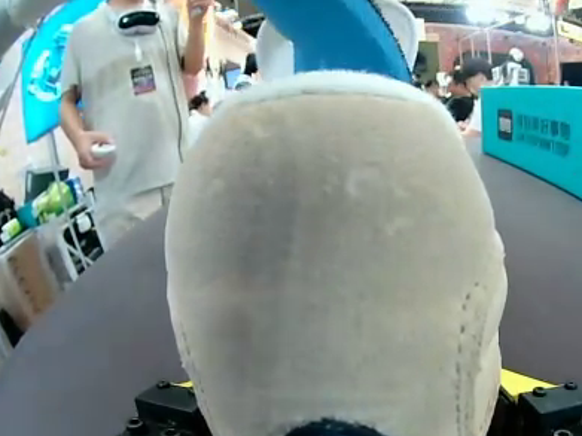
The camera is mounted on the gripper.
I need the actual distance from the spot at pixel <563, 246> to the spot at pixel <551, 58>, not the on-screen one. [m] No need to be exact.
~6.37 metres
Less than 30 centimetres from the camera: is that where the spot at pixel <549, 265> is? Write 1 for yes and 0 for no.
1
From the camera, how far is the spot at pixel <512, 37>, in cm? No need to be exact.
~410 centimetres
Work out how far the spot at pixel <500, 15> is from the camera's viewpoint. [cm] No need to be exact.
~408 centimetres
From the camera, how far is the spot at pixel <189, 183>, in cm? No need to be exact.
~5 centimetres
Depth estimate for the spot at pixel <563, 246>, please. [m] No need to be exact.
~0.18 metres
